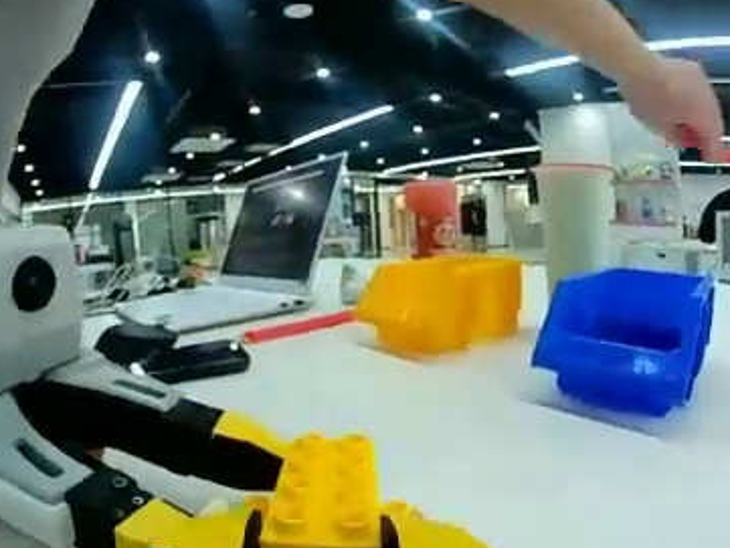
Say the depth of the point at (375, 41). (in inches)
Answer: 138.4 inches, roughly.
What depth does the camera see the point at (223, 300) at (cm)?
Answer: About 70.7 centimeters.
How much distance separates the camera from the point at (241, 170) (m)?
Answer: Close to 5.337 meters.
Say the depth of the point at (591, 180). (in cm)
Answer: Maybe 37.2 centimeters.
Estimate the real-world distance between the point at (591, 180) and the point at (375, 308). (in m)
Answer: Straight line: 0.257 meters.
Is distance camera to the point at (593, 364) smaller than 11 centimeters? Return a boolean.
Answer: false
